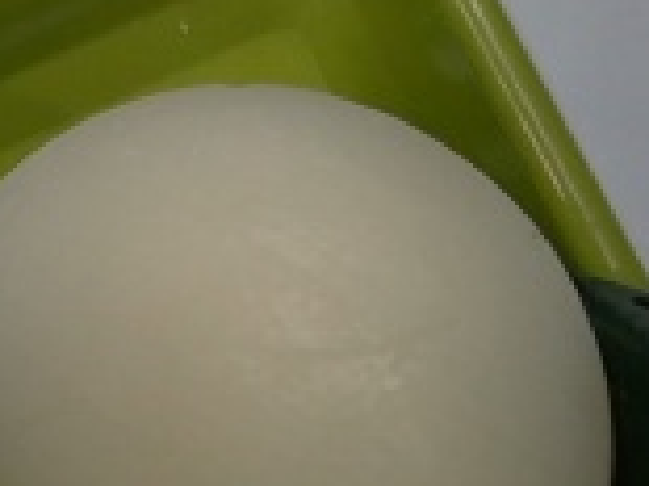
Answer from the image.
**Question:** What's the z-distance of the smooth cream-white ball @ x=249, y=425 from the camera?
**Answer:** ~0.070 metres

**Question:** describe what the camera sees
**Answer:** A close-up of a smooth, rounded off-white object against a glossy lime-green tray or bin, with something dark at the right edge and a pale surface in the top right corner.

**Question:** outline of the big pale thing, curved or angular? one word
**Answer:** Curved

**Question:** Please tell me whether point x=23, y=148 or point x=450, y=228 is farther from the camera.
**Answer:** point x=23, y=148

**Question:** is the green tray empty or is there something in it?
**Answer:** something in it

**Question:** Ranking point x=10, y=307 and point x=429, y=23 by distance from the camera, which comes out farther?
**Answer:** point x=429, y=23

